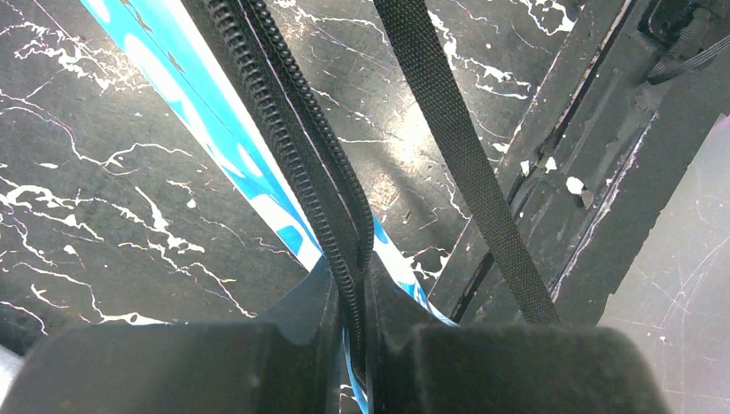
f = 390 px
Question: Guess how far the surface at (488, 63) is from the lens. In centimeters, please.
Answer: The depth is 29.2 cm.

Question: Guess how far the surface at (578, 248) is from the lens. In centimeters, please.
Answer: The depth is 32.9 cm.

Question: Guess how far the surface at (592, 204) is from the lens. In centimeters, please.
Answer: The depth is 32.5 cm.

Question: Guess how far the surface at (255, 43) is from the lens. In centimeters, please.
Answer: The depth is 8.0 cm.

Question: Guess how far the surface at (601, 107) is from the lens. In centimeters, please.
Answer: The depth is 31.4 cm.

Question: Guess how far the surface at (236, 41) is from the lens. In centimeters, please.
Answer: The depth is 7.8 cm.

